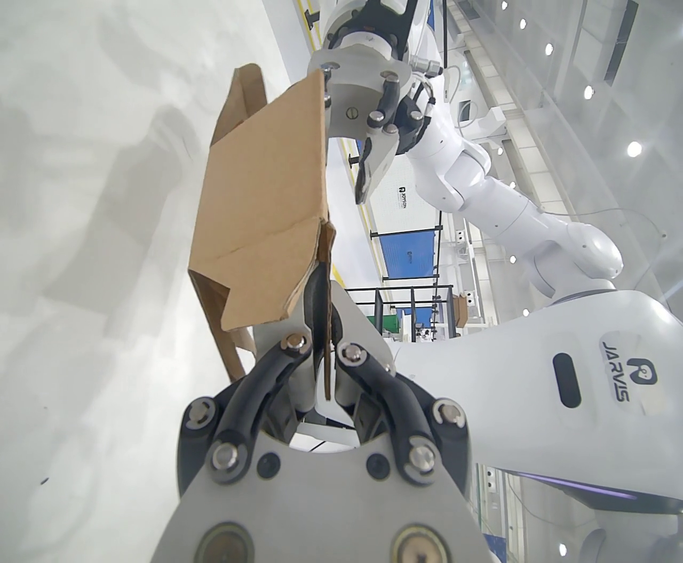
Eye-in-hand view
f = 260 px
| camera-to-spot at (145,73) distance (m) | 0.203 |
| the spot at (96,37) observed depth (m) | 0.162 |
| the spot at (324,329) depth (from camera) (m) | 0.116 |
